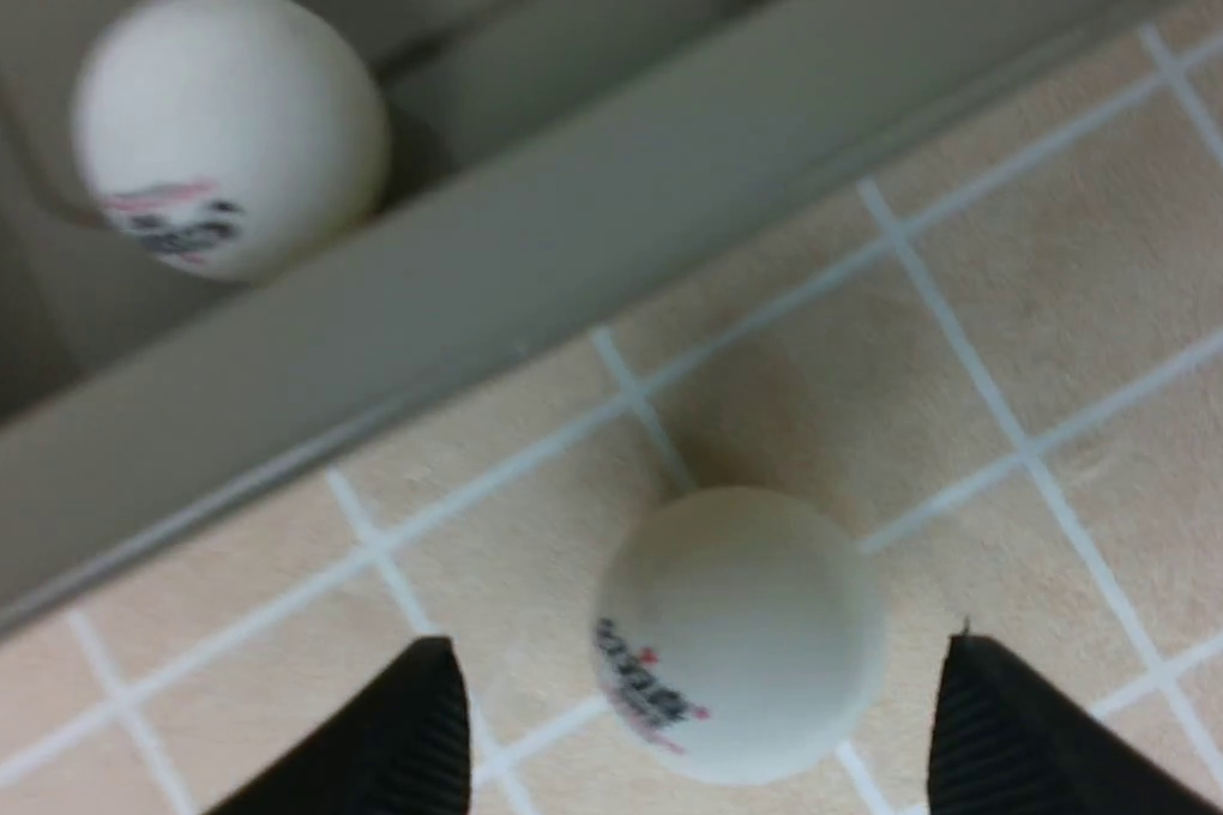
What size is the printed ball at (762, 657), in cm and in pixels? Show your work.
Real size ≈ 3.6 cm
Opposite edges: (636, 531), (843, 738)
Apparent size = √((843 − 636)² + (738 − 531)²) = 293 px
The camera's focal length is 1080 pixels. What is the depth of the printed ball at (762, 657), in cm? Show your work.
Depth = focal length × real size ÷ apparent size = 1080 × 3.6 ÷ 293 = 13.3 cm
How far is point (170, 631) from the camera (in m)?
0.169
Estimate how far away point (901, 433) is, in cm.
16.1
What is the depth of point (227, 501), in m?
0.076
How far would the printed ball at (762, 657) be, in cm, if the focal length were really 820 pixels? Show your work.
Depth = focal length × real size ÷ apparent size = 820 × 3.6 ÷ 293 = 10.1 cm
